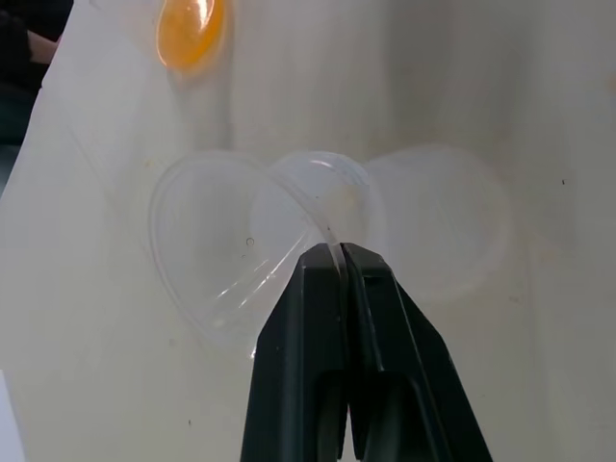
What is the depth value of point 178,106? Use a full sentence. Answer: Point 178,106 sits 32.7 centimetres from the camera.
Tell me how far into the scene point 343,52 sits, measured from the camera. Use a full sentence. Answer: Measured from the camera, point 343,52 is 22.9 centimetres away.
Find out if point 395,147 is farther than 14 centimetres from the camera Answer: yes
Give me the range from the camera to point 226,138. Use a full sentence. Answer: The depth at point 226,138 is 28.1 centimetres.
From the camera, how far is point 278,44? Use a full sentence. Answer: Point 278,44 lies at roughly 26.4 centimetres from the camera.
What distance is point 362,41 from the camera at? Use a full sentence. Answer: The picture puts point 362,41 at a depth of 22.2 centimetres.
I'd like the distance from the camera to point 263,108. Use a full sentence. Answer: Point 263,108 has a depth from the camera of 26.4 centimetres.
